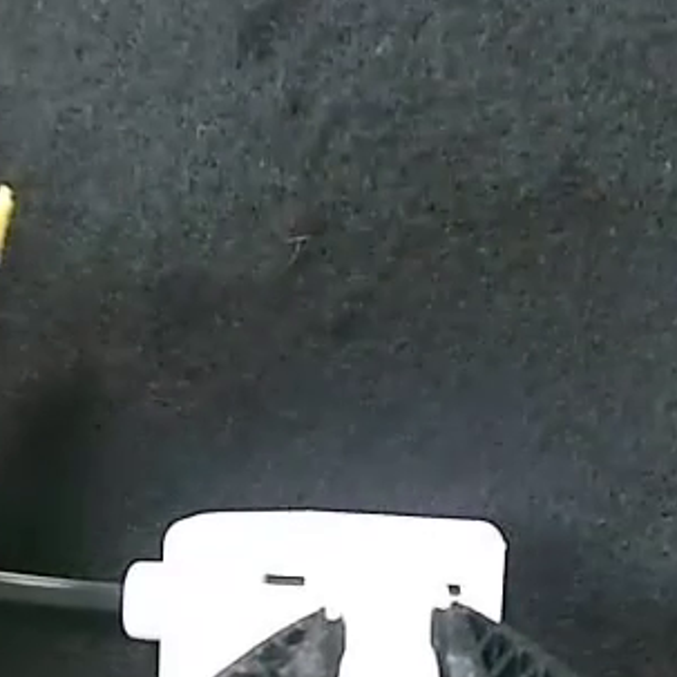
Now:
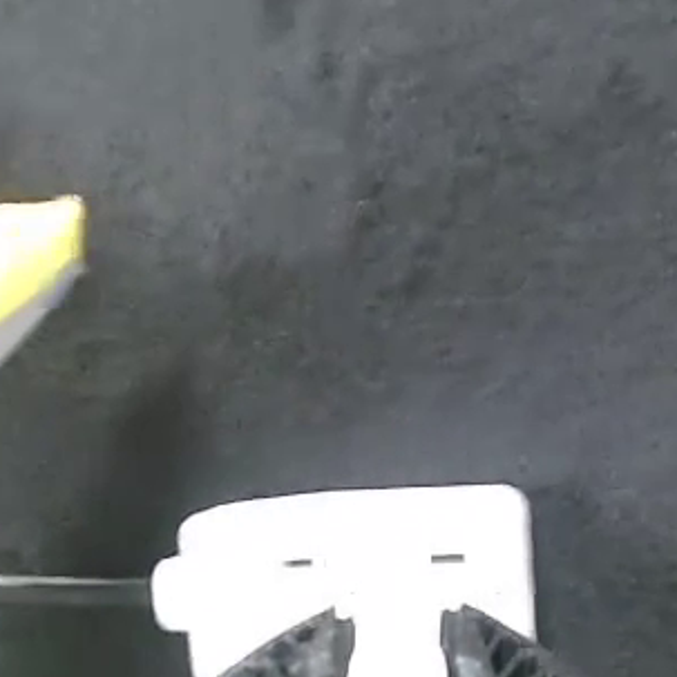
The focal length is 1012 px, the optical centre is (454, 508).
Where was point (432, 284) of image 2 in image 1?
[362, 328]
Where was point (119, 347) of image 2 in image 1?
[32, 334]
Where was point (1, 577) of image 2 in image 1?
out of view
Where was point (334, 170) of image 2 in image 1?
[283, 201]
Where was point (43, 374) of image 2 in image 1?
out of view
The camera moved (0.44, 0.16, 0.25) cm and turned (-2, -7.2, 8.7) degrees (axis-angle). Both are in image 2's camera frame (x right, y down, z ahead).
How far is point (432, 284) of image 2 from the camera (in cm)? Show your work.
In image 1: (362, 328)
Lens distortion: small
Without the rotation = (362, 328) rotated by (2, 7.2, -8.7) degrees = (460, 299)
Parallax in x = 460 - 432 = 28 px
Pixels from centre = 460 - 454 = 6 px
Depth = (focal length * move right - pixels from centre * move ahead) / parallax = (1012 * 0.44 - 6 * 0.25) / 28 = (445.28 - 1.5) / 28 = 443.78 / 28 = 15.8 cm
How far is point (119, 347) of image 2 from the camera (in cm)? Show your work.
In image 1: (32, 334)
Lens distortion: small
Without the rotation = (32, 334) rotated by (2, 7.2, -8.7) degrees = (149, 360)
Parallax in x = 149 - 119 = 30 px
Pixels from centre = 149 - 454 = -305 px
Depth = (focal length * move right - pixels from centre * move ahead) / parallax = (1012 * 0.44 - (-305) * 0.25) / 30 = (445.28 - (-76.25)) / 30 = 521.53 / 30 = 17.4 cm
